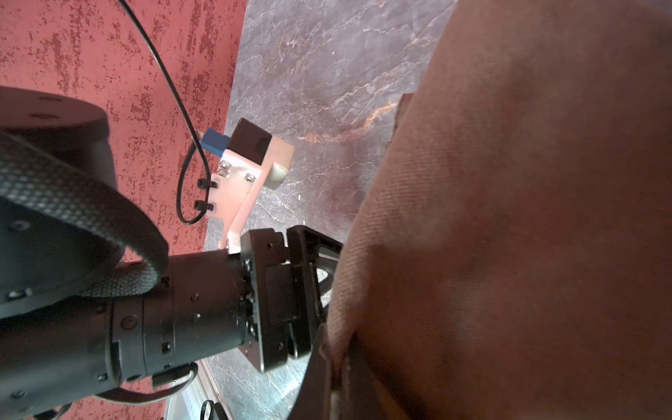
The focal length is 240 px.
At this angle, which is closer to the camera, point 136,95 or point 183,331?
point 183,331

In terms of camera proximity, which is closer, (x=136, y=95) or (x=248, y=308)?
(x=248, y=308)

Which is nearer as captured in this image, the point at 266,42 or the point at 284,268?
the point at 284,268

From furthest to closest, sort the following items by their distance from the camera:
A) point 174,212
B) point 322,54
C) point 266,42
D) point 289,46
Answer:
point 174,212
point 266,42
point 289,46
point 322,54

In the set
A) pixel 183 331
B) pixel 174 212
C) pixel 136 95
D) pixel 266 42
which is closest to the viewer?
pixel 183 331

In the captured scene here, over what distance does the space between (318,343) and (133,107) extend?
47.6cm

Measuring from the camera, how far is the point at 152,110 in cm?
39.9

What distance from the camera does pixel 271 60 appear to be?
33.1 cm

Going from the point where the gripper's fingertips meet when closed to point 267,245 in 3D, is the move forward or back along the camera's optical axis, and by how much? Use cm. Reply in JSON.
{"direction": "forward", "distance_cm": 4.6}

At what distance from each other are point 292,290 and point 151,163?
0.425 meters

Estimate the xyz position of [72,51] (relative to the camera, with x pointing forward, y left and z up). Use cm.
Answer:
(32.1, 35.3, 19.5)

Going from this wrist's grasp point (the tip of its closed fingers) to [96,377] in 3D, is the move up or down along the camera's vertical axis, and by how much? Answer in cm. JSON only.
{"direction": "down", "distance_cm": 2.4}

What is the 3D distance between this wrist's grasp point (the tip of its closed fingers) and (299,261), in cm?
5.8

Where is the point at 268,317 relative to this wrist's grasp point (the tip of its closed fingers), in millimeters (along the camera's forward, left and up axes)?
(32, 33, -6)

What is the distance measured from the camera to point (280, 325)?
128 mm

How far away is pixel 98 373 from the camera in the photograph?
0.108 m

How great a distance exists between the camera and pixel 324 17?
26.2cm

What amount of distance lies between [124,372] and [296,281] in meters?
0.089

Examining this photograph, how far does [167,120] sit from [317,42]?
0.315 meters

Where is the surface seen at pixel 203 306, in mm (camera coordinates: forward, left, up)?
(129, 70, -52)

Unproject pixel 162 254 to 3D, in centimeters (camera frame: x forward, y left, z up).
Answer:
(10.1, 7.2, -2.0)

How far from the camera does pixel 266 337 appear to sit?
0.123m

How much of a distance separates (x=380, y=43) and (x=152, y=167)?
42.7cm

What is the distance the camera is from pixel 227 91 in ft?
1.541

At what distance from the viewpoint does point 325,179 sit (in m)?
0.252

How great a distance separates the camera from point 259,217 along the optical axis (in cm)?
33.4

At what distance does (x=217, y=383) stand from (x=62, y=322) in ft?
1.258
